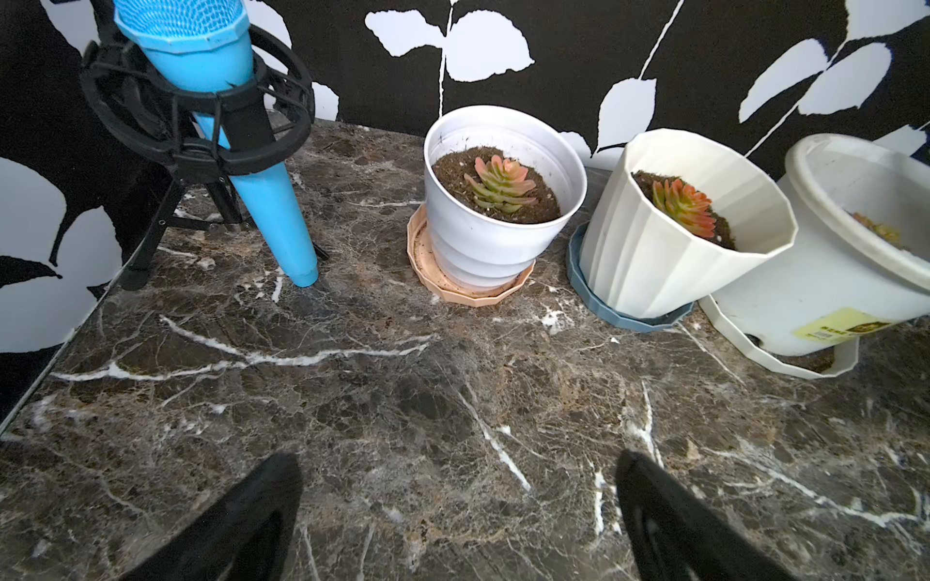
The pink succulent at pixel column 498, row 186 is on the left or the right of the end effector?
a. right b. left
a
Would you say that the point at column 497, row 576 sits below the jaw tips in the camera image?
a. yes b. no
a
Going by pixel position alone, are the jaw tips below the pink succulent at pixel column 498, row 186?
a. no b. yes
b
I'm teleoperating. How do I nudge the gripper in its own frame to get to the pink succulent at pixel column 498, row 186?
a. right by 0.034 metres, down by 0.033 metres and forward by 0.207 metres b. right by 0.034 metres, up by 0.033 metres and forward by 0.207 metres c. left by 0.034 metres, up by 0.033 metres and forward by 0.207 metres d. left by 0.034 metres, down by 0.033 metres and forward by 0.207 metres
b
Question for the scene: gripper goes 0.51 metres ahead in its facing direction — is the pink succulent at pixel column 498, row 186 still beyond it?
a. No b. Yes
a
